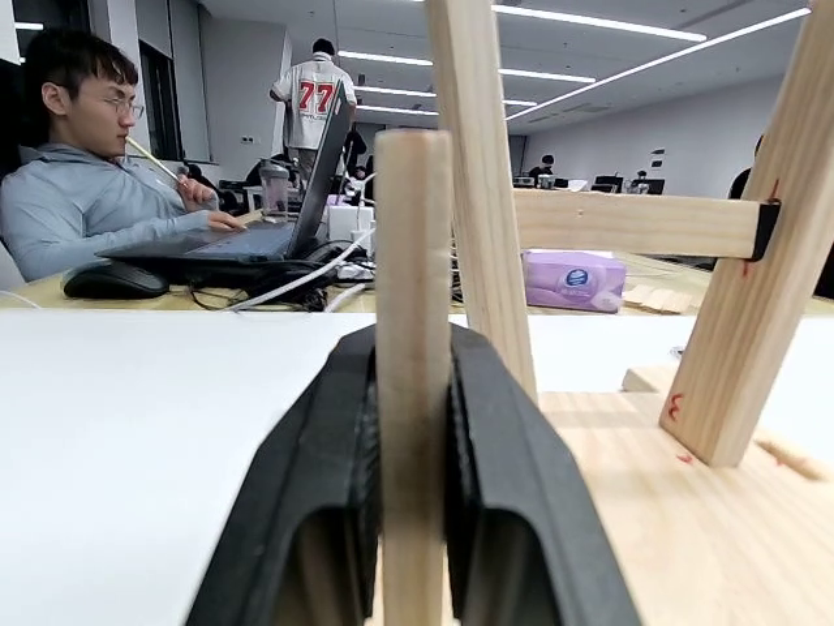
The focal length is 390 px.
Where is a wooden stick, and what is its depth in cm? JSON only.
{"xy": [415, 159], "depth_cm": 6.3}
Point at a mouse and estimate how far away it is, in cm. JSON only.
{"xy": [143, 283], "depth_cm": 44.5}
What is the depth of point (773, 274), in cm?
16.7
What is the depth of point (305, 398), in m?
0.068
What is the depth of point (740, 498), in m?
0.172
